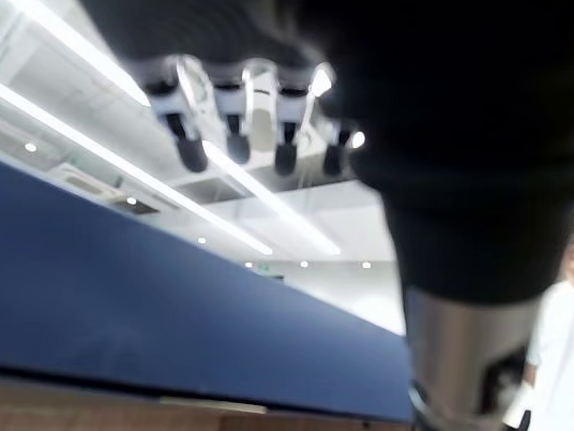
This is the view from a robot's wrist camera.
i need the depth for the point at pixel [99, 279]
About 3.6 inches
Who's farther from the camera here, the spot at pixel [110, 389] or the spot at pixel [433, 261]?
The spot at pixel [110, 389]
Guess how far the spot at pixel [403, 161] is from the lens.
About 2.2 inches
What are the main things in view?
Robot hand and arm, blue panel, ceiling lights, part of a person
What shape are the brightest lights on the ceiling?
Long, straight strips
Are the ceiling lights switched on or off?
On
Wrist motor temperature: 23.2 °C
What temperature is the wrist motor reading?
23.2 °C
